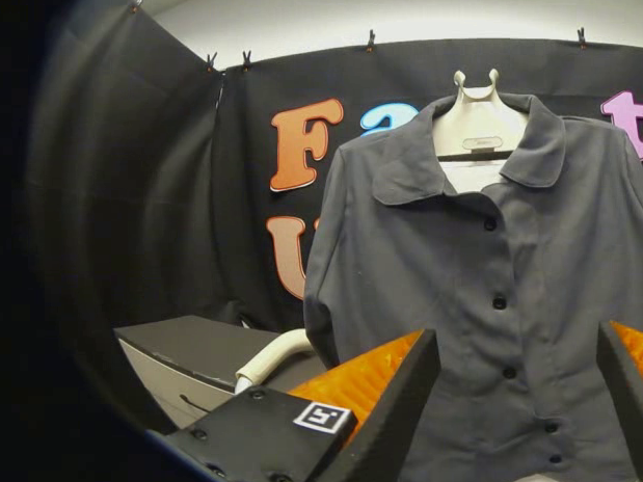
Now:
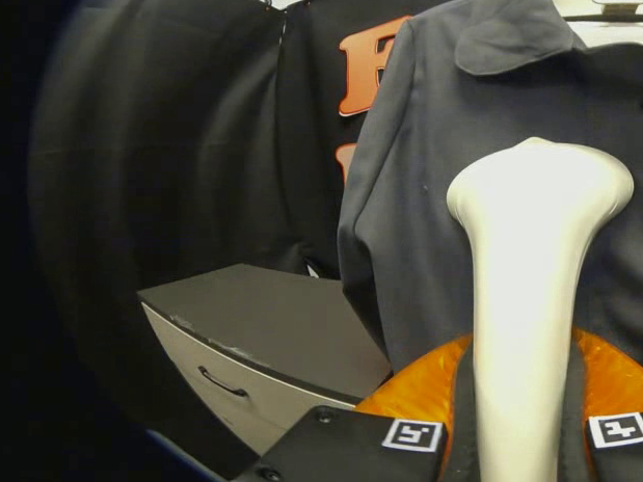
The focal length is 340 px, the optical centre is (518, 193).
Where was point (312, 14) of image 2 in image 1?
[247, 81]
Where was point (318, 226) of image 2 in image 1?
[249, 287]
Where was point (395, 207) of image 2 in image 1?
[340, 284]
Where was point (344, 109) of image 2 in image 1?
[275, 185]
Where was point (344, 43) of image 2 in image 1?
[276, 119]
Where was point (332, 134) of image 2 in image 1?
[263, 206]
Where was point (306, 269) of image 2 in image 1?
[241, 323]
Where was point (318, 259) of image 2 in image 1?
[250, 315]
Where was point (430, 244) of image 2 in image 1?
[362, 307]
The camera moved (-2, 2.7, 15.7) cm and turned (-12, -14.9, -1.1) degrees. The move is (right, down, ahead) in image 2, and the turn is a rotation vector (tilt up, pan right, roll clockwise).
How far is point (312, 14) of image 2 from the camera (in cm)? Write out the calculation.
Same point in image 1: (247, 81)
Lens distortion: too large to triangulate
Depth by eye: about 94.7 cm
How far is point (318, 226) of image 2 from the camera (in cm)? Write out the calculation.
Same point in image 1: (249, 287)
Lens distortion: too large to triangulate
Depth by eye: about 102.1 cm
